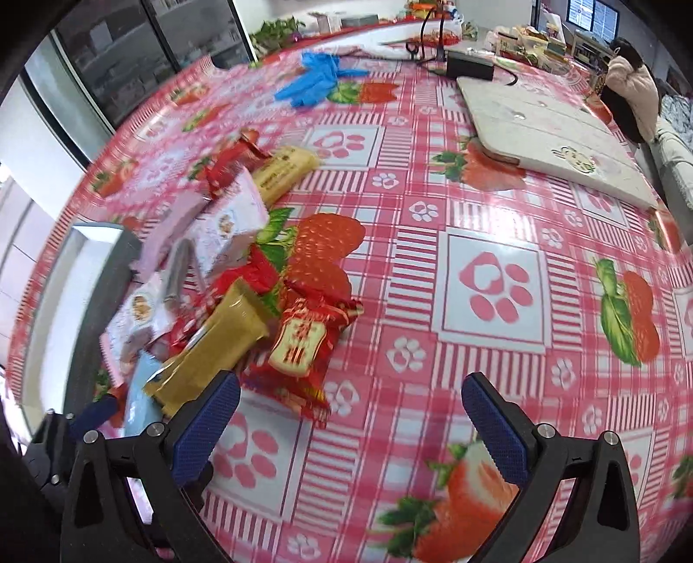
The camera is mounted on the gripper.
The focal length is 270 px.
**Question:** The red packet at pixel (303, 346) from the gold packet at pixel (216, 350), distance in millimetres? Answer in JSON.
**Answer:** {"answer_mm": 50}

**Question:** Distance of the white folded board at pixel (550, 130) from the lens in millimetres? Answer in JSON.
**Answer:** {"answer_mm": 179}

**Question:** Camera distance of the gold packet at pixel (216, 350) in millimetres? Answer in JSON.
**Answer:** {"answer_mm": 126}

**Question:** Using depth, how far is the white folded board at pixel (550, 130) from pixel (438, 147) in millimetres? Answer in JSON.
**Answer:** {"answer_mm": 145}

